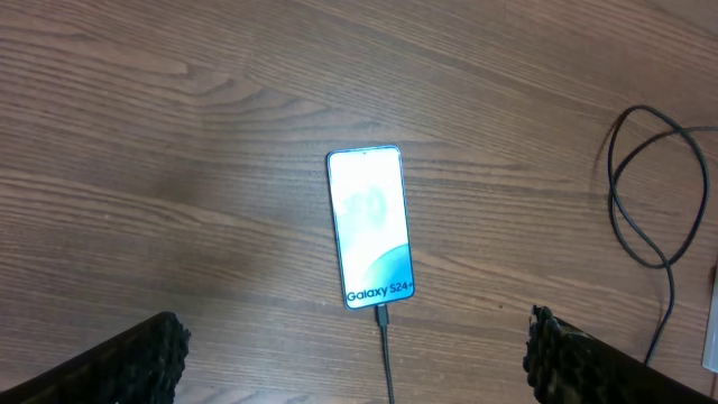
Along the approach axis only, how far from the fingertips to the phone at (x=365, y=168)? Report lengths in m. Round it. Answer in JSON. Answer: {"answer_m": 0.27}
